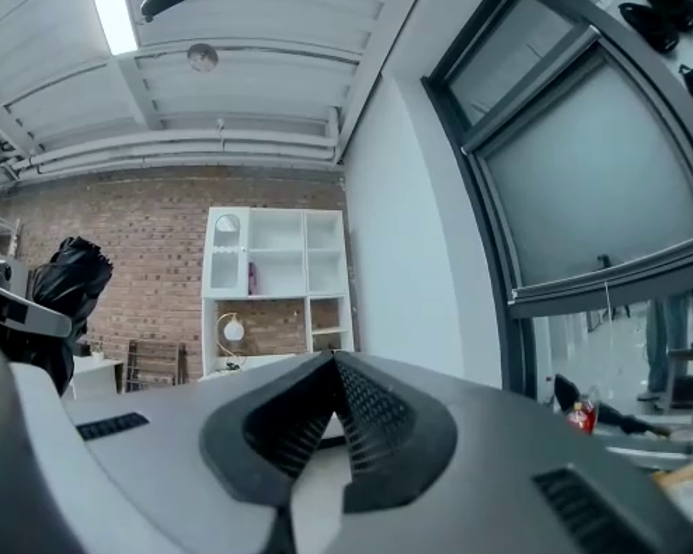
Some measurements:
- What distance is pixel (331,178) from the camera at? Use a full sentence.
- Pixel (331,178) appears at a camera distance of 1981 mm.
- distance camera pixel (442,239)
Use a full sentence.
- Pixel (442,239) has a depth from the camera of 824 mm.
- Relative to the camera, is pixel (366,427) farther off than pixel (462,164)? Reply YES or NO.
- NO
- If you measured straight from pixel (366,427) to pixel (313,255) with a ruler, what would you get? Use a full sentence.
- Between pixel (366,427) and pixel (313,255), the distance is 1577 mm.
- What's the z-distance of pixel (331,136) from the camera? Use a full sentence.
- From the lens, pixel (331,136) is about 1546 mm away.
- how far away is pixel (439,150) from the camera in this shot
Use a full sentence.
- From the look of it, pixel (439,150) is 915 mm from the camera.
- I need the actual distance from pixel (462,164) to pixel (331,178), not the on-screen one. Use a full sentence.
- Measured point to point, pixel (462,164) and pixel (331,178) are 1374 mm apart.
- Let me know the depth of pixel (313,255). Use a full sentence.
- The range from the camera to pixel (313,255) is 1622 mm.
